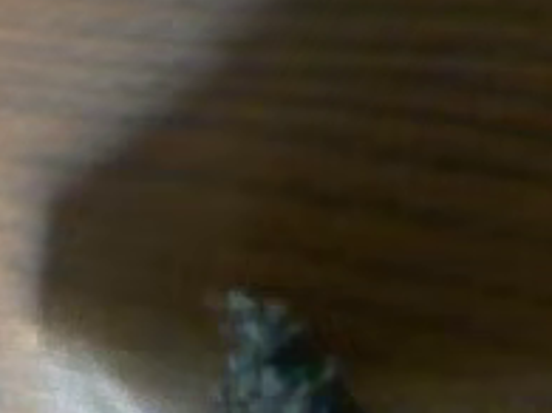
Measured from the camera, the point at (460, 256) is 9.1cm away.
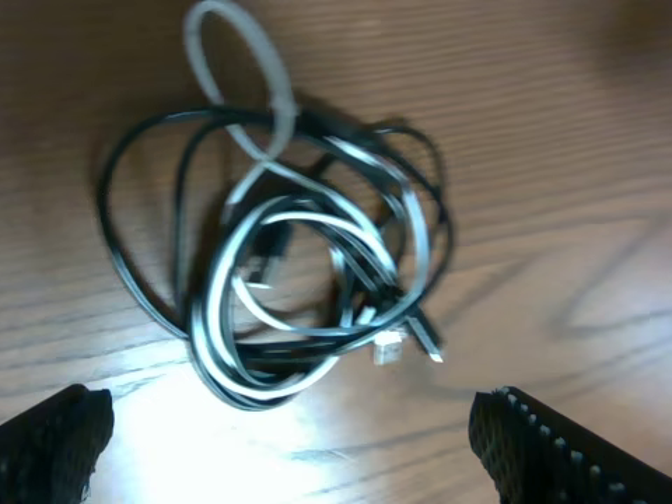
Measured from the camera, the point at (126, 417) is 17.9cm away.
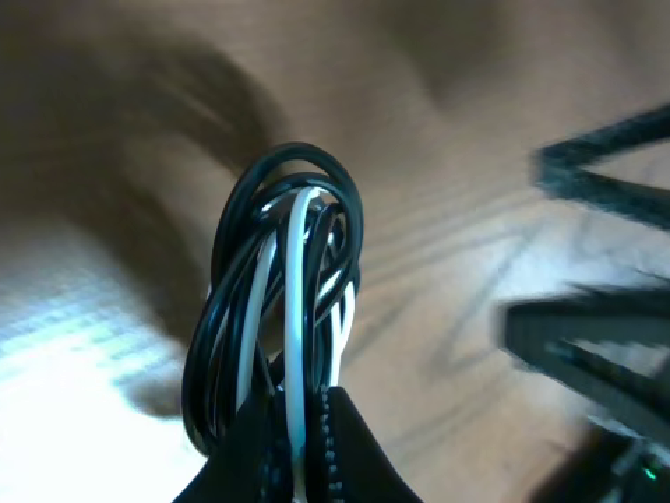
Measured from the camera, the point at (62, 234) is 12.4cm away.
